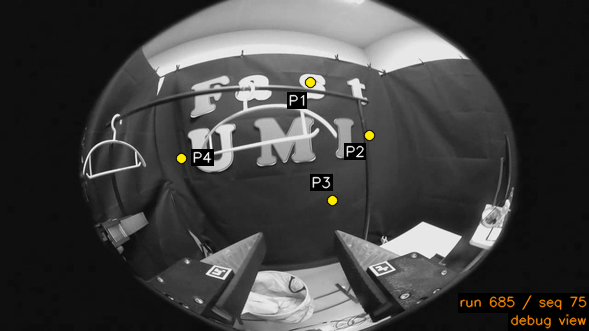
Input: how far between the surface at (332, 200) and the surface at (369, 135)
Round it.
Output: It comes to 63 cm.
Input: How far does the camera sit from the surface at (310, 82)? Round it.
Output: 89 cm.
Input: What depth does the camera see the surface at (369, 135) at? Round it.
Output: It's 102 cm away.
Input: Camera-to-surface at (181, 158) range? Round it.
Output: 74 cm or so.
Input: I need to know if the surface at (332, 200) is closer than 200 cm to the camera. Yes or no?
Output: Yes.
